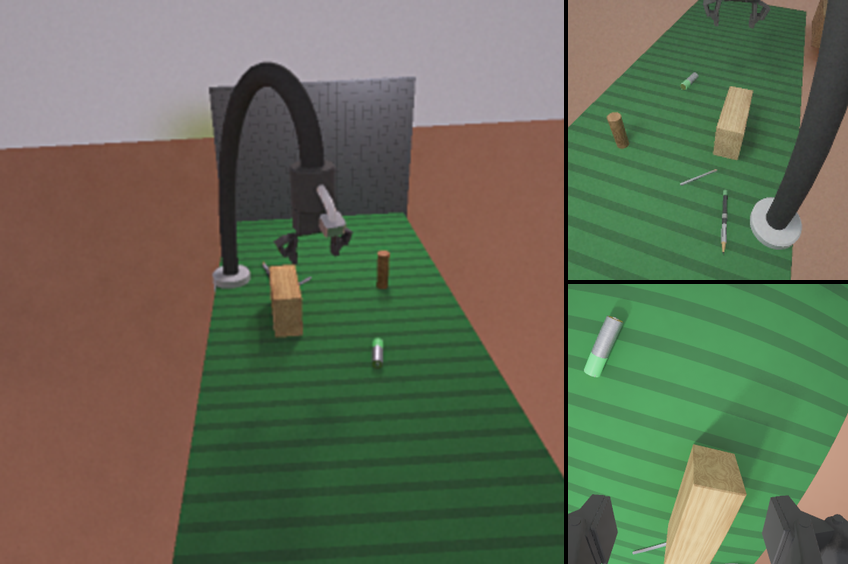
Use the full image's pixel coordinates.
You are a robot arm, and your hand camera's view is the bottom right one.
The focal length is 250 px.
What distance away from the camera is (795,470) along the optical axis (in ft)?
1.130

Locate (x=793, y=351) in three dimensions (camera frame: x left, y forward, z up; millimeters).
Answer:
(-104, 280, 87)

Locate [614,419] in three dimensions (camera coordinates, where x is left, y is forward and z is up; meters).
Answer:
(0.118, 0.298, 0.006)

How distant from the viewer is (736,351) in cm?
27.7

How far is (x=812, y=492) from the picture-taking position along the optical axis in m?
1.214

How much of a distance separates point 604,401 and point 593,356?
6.3 centimetres

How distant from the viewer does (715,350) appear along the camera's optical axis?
275mm

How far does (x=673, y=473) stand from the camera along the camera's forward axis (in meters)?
0.333

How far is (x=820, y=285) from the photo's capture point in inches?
9.87

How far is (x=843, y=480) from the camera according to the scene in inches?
47.49

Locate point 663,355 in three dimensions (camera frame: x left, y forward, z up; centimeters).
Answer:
(5.0, 27.4, 7.9)

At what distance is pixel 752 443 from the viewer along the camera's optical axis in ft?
1.059

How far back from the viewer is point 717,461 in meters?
0.291
